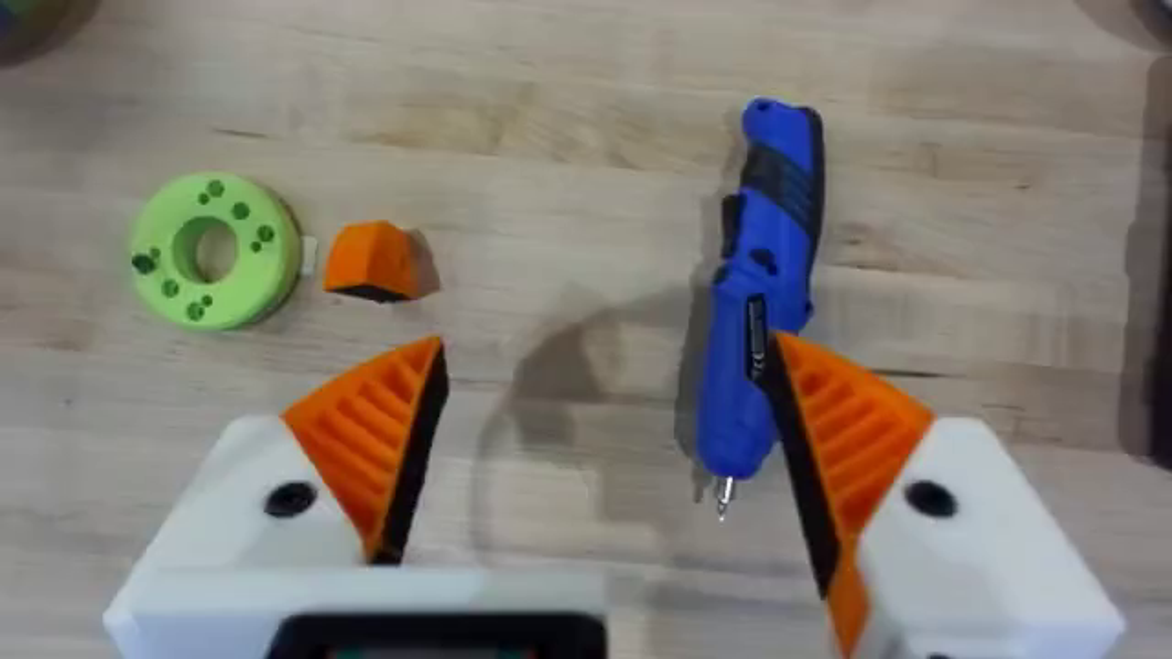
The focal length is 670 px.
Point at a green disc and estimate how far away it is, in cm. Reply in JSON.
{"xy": [206, 200], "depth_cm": 37.8}
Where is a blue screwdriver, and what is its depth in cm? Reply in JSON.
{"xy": [771, 216], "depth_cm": 35.5}
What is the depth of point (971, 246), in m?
0.392
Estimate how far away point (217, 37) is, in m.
0.399
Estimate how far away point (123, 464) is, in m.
0.386
